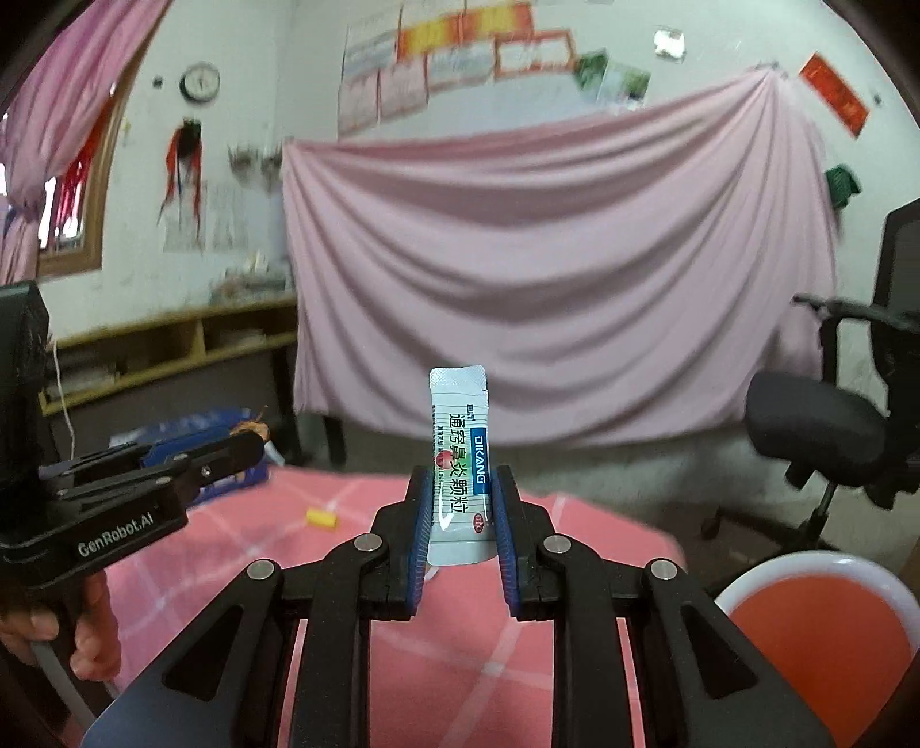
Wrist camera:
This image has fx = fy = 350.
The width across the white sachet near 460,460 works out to 20 mm.
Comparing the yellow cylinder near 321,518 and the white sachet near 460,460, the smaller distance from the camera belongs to the white sachet.
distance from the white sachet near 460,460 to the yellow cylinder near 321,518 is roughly 229 mm
